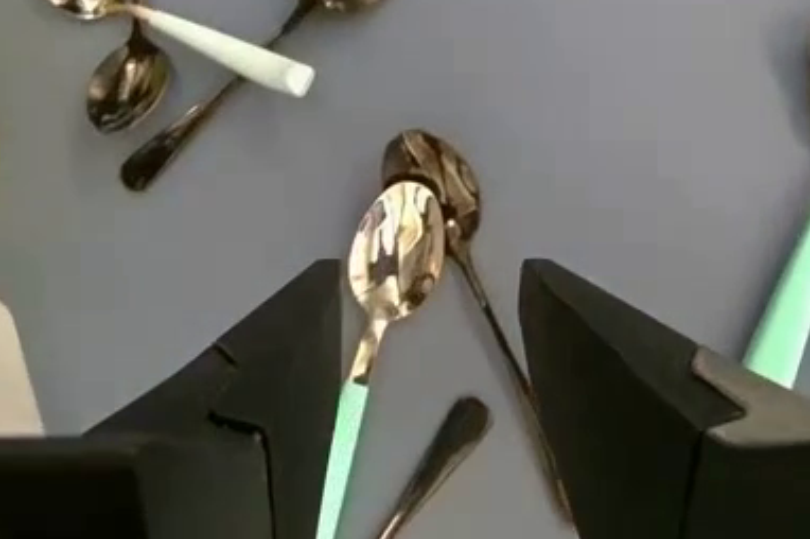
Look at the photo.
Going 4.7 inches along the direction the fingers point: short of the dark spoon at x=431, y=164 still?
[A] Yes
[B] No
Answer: A
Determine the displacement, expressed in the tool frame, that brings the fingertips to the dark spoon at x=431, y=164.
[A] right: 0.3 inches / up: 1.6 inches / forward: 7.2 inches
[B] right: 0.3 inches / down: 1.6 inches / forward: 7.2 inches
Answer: B
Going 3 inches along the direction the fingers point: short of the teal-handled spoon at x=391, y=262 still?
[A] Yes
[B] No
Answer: A
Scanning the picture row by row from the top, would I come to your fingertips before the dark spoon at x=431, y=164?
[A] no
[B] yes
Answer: A
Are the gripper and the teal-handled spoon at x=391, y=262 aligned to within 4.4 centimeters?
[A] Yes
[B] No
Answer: B
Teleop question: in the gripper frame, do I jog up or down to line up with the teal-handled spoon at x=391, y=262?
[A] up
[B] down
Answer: B
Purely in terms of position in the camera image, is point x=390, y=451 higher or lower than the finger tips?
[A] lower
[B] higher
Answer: A
